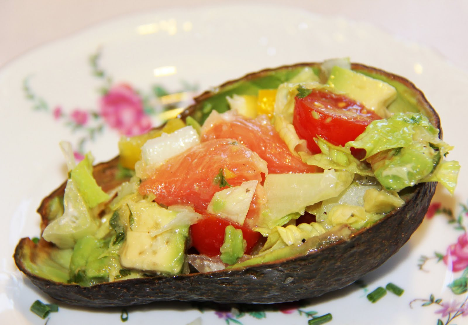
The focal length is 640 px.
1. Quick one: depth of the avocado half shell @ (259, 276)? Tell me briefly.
I'd say 0.159 meters.
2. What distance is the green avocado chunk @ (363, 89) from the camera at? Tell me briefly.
Estimated at 0.180 meters.
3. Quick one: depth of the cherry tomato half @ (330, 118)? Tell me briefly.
Depth: 0.167 meters.
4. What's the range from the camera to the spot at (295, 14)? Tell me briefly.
It's 0.238 meters away.
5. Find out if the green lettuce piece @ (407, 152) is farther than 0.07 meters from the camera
Yes
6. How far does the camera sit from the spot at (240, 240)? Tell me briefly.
The depth is 0.161 meters.
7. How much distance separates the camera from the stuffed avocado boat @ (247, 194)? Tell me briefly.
It's roughly 0.162 meters from the lens.
